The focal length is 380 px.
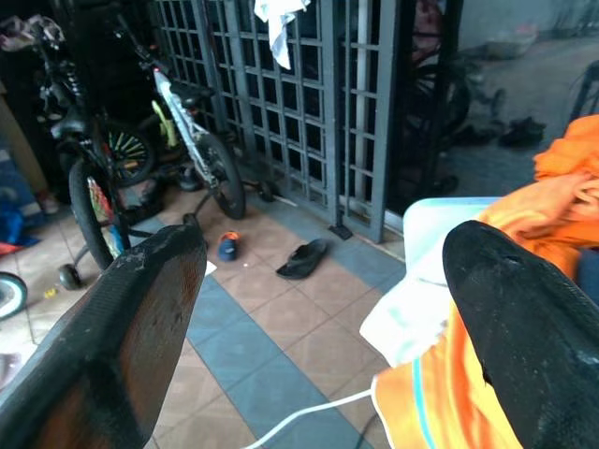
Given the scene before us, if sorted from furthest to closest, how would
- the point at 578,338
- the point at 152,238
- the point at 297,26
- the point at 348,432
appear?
the point at 297,26, the point at 348,432, the point at 152,238, the point at 578,338

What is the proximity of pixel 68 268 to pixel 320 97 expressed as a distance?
1026mm

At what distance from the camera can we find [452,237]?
10.1 cm

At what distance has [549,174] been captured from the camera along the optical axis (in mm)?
391

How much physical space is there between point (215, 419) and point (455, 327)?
2.647 ft

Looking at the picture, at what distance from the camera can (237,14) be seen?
1450 mm

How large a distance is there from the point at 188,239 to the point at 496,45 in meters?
1.17

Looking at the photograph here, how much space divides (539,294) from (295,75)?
139.4cm

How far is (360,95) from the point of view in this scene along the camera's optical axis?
46.97 inches

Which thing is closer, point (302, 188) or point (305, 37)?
point (305, 37)

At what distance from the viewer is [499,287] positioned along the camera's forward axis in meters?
0.08

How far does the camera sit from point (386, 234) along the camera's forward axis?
4.680 feet

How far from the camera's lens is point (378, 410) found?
339mm

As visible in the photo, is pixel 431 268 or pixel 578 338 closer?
pixel 578 338

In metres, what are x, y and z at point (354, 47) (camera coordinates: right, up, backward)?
(0.150, 0.525, -1.141)

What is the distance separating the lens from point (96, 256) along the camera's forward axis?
111.9 centimetres

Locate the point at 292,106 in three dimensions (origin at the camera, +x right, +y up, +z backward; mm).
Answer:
(-44, 438, -1433)

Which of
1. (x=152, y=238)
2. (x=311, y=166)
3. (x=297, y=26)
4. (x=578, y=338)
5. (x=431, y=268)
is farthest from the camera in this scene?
(x=311, y=166)

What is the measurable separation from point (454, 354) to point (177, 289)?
0.28 m

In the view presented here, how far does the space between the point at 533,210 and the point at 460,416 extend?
0.618 ft

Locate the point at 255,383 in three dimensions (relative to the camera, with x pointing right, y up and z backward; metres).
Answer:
(-0.128, -0.418, -0.994)

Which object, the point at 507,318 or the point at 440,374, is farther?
the point at 440,374

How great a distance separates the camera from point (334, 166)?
52.51 inches
